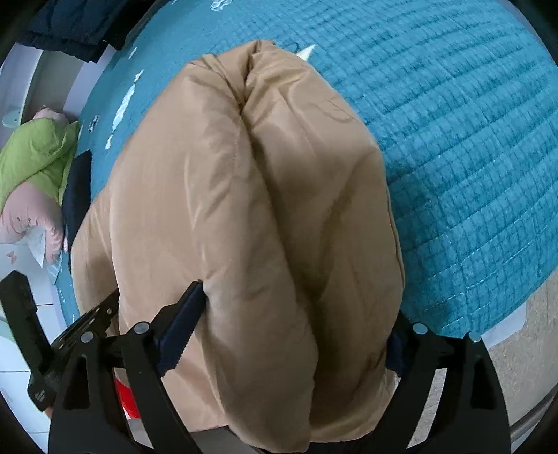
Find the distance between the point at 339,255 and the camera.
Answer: About 9 cm.
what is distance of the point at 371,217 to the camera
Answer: Roughly 9 cm from the viewpoint.
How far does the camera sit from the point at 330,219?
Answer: Roughly 9 cm from the viewpoint.
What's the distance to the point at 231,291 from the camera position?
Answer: Estimated at 8 cm.
